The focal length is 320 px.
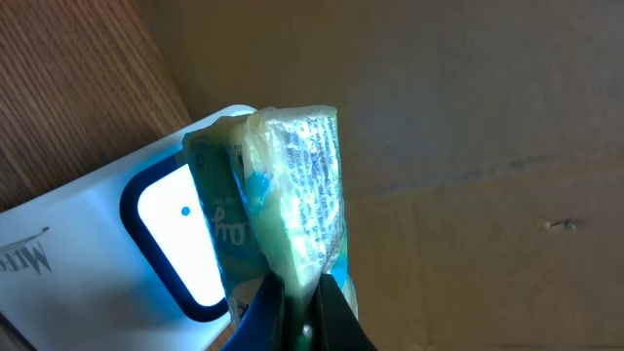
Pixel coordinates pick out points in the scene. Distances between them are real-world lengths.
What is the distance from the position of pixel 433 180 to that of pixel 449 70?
0.069 metres

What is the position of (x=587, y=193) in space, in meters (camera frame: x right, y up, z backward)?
(0.158, -0.011, -0.178)

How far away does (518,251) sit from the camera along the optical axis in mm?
203

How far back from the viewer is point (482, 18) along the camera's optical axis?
0.167m

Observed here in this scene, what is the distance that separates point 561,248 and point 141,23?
1.050 ft

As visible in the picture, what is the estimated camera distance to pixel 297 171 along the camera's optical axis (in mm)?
82

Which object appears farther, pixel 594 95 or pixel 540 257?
pixel 540 257

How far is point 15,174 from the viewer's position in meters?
0.144

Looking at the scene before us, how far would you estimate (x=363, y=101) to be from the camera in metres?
0.206

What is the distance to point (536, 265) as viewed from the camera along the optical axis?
203mm

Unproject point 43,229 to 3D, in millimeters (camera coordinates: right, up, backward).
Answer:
(-90, -19, -106)

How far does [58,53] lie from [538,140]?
0.272 m

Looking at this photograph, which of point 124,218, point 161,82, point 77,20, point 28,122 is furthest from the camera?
point 161,82

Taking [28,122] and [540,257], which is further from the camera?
[540,257]

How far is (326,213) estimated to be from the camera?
9.0 centimetres

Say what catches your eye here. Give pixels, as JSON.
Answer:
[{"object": "clear packet", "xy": [293, 175]}]

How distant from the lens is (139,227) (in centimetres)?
11.7

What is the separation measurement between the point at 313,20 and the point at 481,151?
13.2cm
